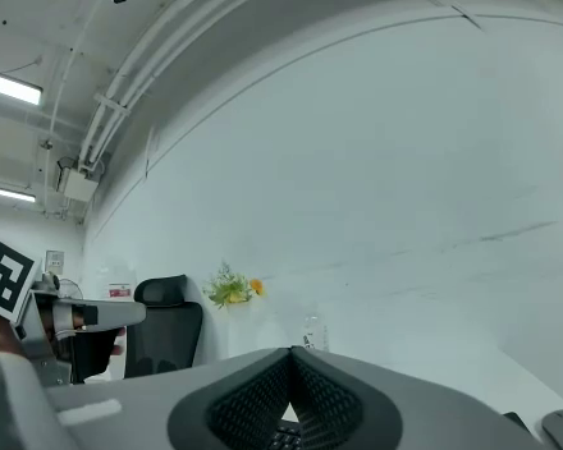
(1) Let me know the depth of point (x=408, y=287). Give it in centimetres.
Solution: 45.0
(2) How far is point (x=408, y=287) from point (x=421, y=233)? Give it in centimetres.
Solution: 15.6
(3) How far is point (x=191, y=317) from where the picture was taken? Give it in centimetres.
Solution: 77.6
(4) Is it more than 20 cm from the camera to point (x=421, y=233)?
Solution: yes
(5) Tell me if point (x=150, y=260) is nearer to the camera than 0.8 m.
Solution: no
